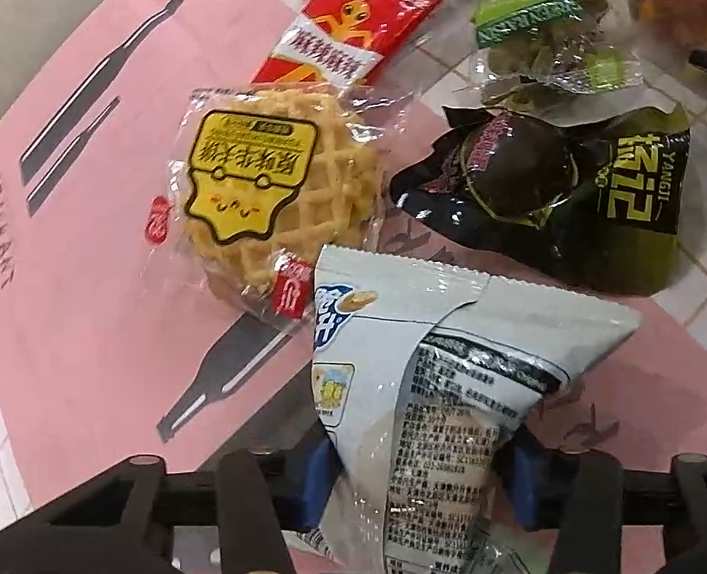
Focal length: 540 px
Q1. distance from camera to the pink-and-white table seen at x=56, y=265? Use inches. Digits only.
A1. 12.3

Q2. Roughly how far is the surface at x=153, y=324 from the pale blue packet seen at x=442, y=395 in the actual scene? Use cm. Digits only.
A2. 18.2

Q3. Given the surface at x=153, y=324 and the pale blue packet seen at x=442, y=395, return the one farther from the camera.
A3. surface at x=153, y=324

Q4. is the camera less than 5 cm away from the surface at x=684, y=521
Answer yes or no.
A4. No.

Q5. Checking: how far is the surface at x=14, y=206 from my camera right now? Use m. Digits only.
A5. 0.367

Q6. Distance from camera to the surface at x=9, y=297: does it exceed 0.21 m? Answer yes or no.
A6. Yes.

